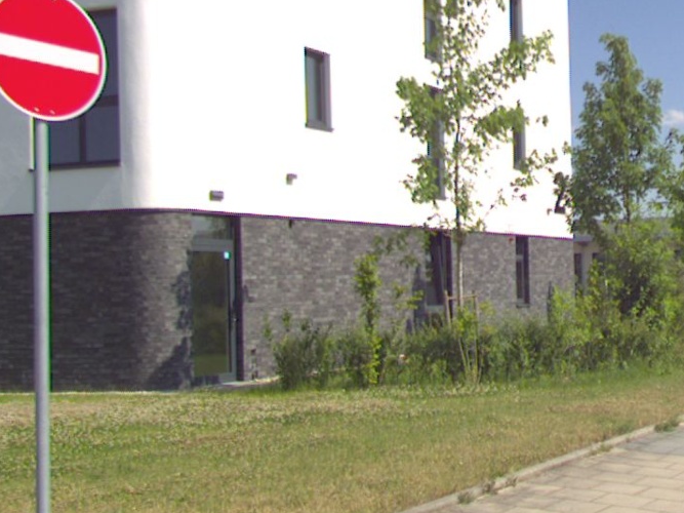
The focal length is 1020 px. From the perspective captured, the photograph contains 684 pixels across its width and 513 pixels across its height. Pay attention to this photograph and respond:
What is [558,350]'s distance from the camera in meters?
14.6

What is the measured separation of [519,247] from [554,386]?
1470cm

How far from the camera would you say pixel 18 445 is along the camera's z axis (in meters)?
10.8

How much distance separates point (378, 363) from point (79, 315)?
5.61m

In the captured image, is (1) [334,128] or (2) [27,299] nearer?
(2) [27,299]

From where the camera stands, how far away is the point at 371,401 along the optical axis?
12.9 meters

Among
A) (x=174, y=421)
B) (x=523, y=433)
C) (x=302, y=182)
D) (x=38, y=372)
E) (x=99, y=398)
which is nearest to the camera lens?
(x=523, y=433)

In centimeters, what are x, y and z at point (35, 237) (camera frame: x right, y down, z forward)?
(-490, -31, 1828)

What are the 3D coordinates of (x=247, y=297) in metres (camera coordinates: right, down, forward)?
(-1.58, 0.69, 18.77)

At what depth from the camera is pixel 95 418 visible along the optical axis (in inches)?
514

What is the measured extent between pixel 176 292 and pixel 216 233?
3.57m

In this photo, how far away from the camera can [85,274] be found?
58.4 ft

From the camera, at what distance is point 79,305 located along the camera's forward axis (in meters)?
17.9

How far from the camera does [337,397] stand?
13670 millimetres

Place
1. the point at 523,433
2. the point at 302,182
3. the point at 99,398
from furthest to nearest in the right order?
the point at 302,182 > the point at 99,398 > the point at 523,433

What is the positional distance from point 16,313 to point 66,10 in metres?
13.9

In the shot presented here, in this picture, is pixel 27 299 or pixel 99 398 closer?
pixel 99 398

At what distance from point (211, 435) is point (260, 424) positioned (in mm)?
891

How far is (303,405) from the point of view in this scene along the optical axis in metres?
13.0

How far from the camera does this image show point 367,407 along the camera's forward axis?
1198cm

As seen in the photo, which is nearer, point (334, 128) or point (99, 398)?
point (99, 398)

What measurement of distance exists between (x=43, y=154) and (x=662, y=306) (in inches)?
421

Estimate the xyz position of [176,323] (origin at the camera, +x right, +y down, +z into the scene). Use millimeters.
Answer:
(-2572, 1056, 17511)
